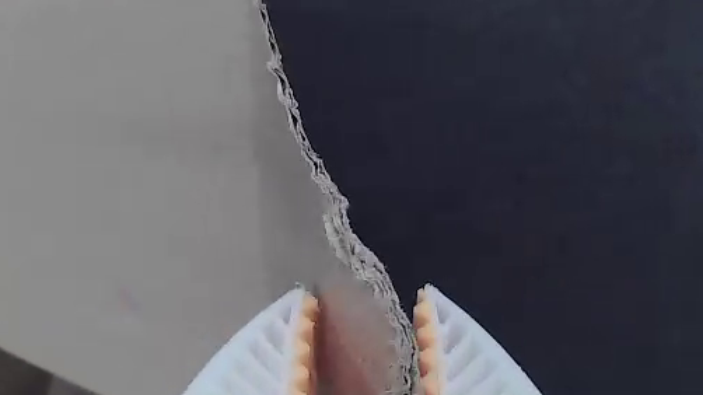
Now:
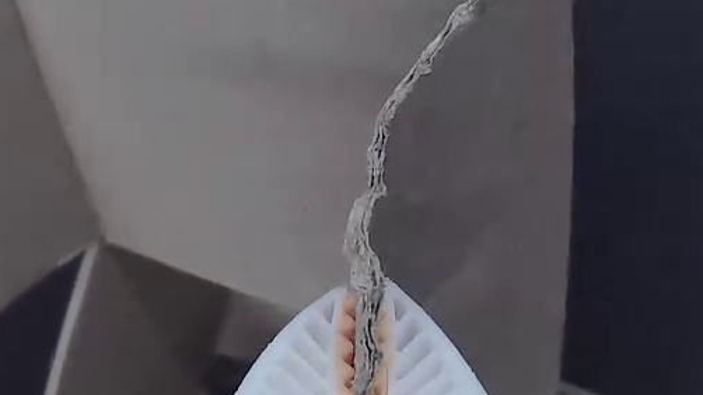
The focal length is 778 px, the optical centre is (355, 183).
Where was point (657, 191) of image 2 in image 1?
[446, 260]
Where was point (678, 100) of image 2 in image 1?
[470, 168]
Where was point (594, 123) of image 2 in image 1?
[383, 196]
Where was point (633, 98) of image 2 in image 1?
[424, 169]
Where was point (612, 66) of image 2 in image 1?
[404, 138]
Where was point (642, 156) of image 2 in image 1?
[431, 226]
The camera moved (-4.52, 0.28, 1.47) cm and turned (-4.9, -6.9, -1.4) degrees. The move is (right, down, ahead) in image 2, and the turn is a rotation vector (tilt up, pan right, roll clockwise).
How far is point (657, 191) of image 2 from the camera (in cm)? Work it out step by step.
In image 1: (446, 260)
Lens distortion: too large to triangulate
Estimated depth ≈ 27.4 cm
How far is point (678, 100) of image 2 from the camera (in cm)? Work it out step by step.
In image 1: (470, 168)
Lens distortion: too large to triangulate
Estimated depth ≈ 27.9 cm
